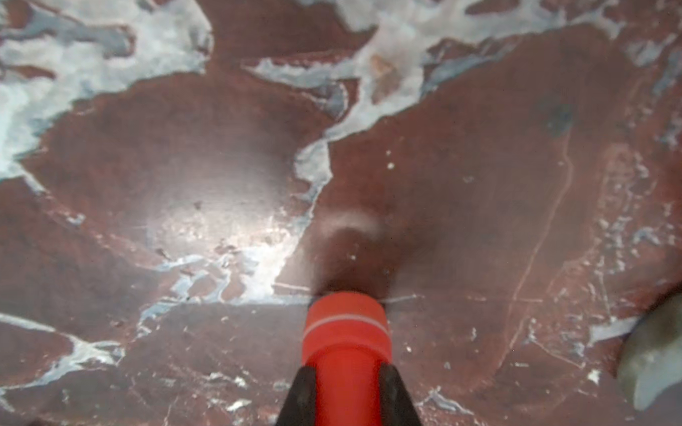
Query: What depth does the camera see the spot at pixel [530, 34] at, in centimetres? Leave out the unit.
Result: 6.9
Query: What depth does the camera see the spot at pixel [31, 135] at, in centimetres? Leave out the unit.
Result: 8.2
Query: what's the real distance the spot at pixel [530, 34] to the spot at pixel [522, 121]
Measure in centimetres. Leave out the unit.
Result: 1.8
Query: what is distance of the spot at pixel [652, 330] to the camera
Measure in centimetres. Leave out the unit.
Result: 10.8
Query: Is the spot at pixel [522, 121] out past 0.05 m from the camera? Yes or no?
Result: Yes.
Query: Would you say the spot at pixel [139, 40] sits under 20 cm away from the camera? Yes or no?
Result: Yes.
